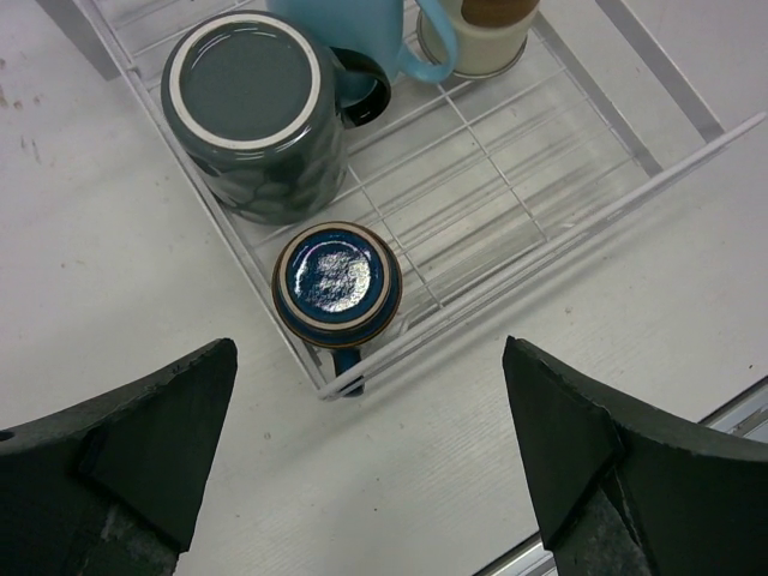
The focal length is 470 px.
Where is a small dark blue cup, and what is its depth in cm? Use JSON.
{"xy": [336, 282], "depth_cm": 21.3}
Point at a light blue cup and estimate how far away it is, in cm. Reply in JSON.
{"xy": [348, 24], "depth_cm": 24.0}
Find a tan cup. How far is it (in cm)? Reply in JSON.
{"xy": [480, 37], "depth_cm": 28.3}
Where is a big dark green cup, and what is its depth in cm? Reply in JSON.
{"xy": [258, 108], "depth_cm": 21.7}
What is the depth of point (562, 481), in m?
0.100
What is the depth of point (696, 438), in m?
0.072
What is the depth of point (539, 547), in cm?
31.1
